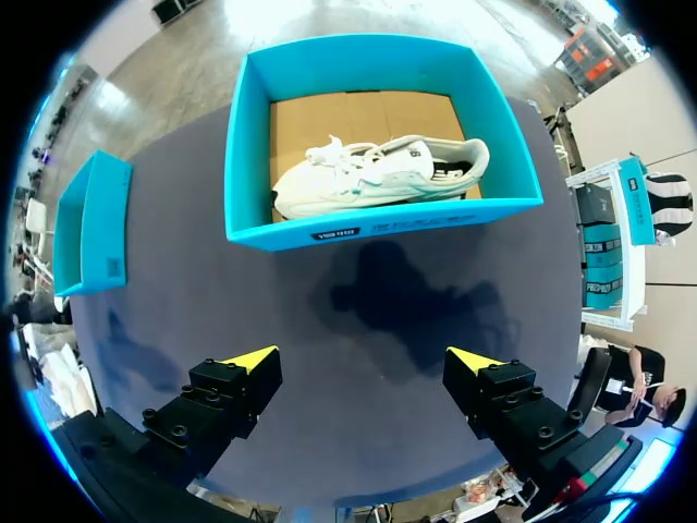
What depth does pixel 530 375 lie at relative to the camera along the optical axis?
0.221ft

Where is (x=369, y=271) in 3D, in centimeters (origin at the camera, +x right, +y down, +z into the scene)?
(0.9, 0.6, 34.4)

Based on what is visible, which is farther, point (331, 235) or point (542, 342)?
point (542, 342)

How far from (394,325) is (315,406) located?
0.655ft

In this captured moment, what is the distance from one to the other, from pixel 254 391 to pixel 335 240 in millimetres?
266

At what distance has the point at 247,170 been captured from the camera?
0.241 metres

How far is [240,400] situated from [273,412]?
36.1cm

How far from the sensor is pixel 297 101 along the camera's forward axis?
32.9 centimetres

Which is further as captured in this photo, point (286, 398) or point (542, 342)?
point (542, 342)

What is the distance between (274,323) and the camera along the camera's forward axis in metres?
0.334

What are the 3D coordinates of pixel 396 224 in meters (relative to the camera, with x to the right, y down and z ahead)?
(0.040, -0.052, 0.275)

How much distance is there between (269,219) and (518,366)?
1.103 feet

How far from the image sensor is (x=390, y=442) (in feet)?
1.127

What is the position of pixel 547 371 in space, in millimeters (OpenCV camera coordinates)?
(431, 242, 369)

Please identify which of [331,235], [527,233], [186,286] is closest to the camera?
[331,235]

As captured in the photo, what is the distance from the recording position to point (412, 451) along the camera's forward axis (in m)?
0.346

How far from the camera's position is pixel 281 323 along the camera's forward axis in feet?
1.098

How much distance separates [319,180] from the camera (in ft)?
0.865

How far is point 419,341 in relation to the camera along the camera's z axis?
348 millimetres

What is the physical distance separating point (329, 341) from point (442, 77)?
0.510 meters

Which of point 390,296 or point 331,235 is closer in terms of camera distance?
point 331,235

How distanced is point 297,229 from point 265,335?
21.1 cm

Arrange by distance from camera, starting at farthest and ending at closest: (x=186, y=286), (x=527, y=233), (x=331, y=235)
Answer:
1. (x=527, y=233)
2. (x=186, y=286)
3. (x=331, y=235)
